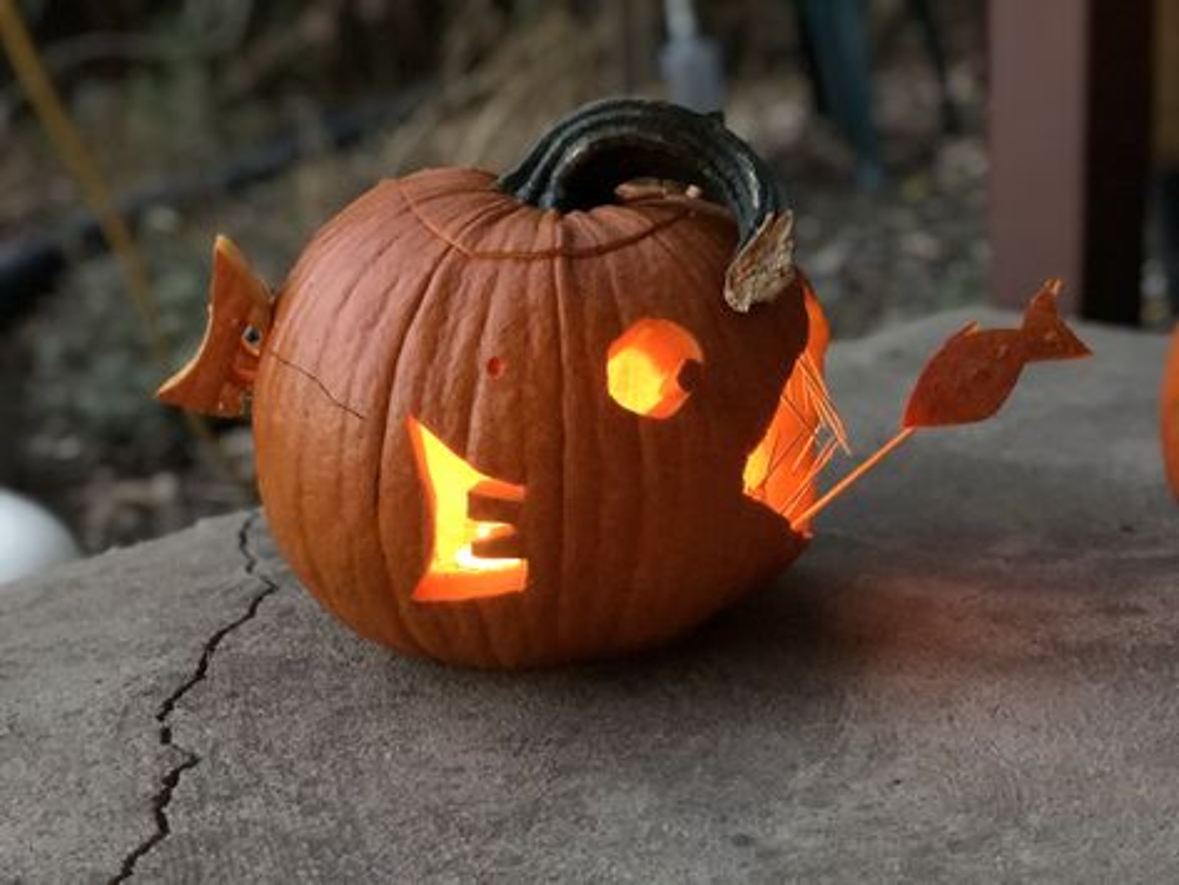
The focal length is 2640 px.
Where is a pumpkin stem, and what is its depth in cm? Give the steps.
Location: (674, 158)
Edge pixels: (549, 130), (791, 230)
Apparent size = √((791 − 549)² + (230 − 130)²) = 262 px
Real size ≈ 11.5 cm
Depth = focal length × real size / apparent size = 2640 × 11.5 / 262 = 115.9 cm
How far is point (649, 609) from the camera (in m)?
1.163
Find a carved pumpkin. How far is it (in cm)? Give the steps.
Location: (542, 392)
Edge pixels: (168, 400), (1050, 295)
Apparent size = √((1050 − 168)² + (400 − 295)²) = 888 px
Real size ≈ 38.6 cm
Depth = focal length × real size / apparent size = 2640 × 38.6 / 888 = 114.8 cm
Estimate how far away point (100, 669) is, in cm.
123.9
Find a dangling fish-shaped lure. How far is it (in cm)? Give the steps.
Location: (973, 377)
Edge pixels: (798, 517), (1058, 312)
Apparent size = √((1058 − 798)² + (517 − 312)²) = 331 px
Real size ≈ 14.8 cm
Depth = focal length × real size / apparent size = 2640 × 14.8 / 331 = 118.0 cm
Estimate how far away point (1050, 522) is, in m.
1.366
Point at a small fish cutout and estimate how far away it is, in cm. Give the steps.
Location: (225, 340)
Edge pixels: (205, 412), (245, 260)
Apparent size = √((245 − 205)² + (412 − 260)²) = 157 px
Real size ≈ 7.1 cm
Depth = focal length × real size / apparent size = 2640 × 7.1 / 157 = 119.4 cm
